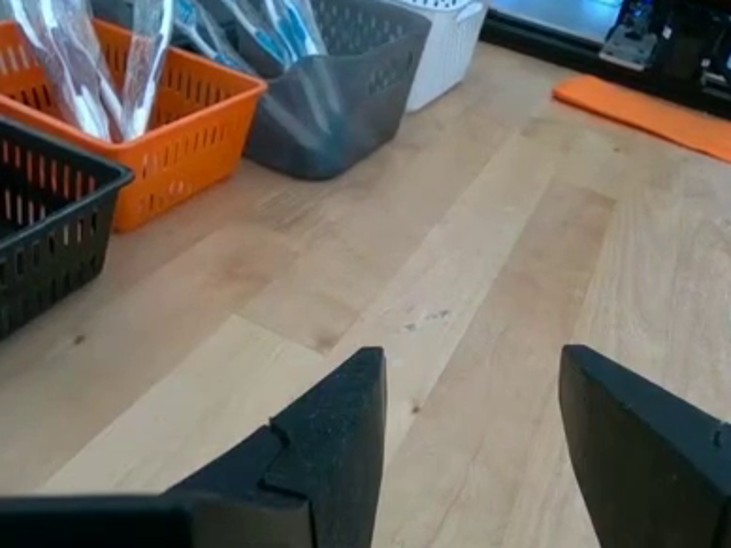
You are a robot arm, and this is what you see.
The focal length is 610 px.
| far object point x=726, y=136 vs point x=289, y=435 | Point x=726, y=136 |
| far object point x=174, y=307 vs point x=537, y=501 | Point x=174, y=307 |
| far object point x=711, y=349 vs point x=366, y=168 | Point x=366, y=168 |
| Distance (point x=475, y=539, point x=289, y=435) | 15.9 cm |
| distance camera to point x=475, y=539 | 20.6 cm |
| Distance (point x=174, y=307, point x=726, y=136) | 53.6 cm |
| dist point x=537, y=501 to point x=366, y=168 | 24.6 cm |
